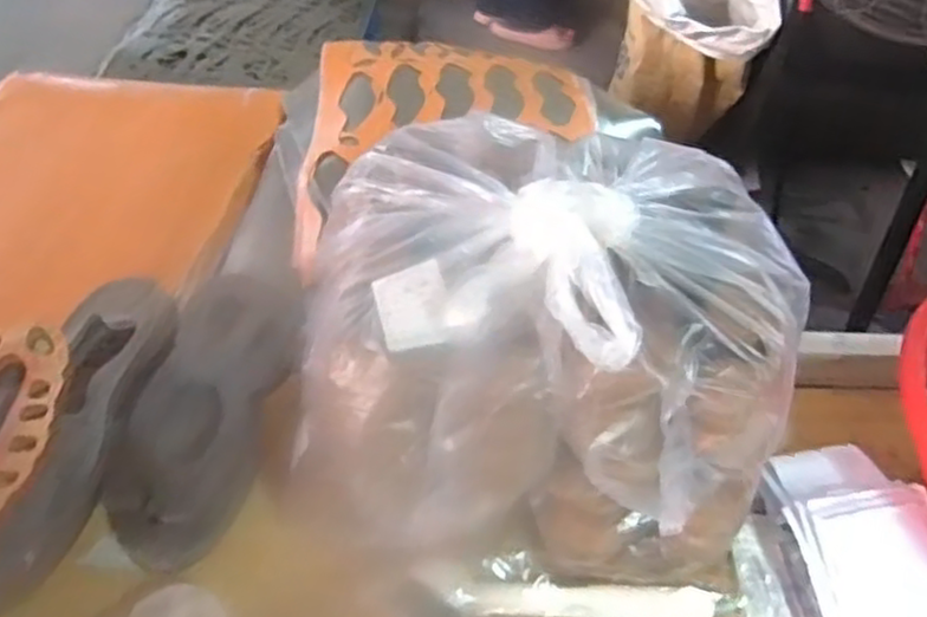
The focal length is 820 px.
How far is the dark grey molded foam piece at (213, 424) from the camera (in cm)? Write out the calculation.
Opposite edges: (250, 274), (147, 571)
Real span: about 28.0 cm
Span in the image = sqrt((250 - 147)^2 + (571 - 274)^2) = 314 px
Depth = focal length * real span / span in the image = 820 * 28.0 / 314 = 73.1 cm
